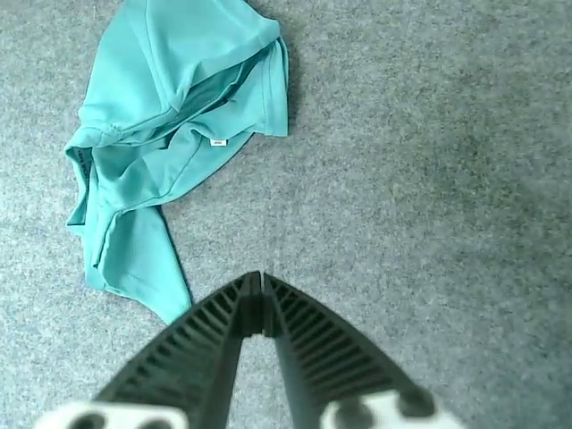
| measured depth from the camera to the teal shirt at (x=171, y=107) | 23.6 centimetres |
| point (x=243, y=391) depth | 25.8 centimetres |
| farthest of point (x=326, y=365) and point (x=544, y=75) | point (x=544, y=75) |
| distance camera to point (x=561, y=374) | 23.7 centimetres |
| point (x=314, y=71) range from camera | 26.0 centimetres |
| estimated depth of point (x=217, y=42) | 24.3 centimetres |
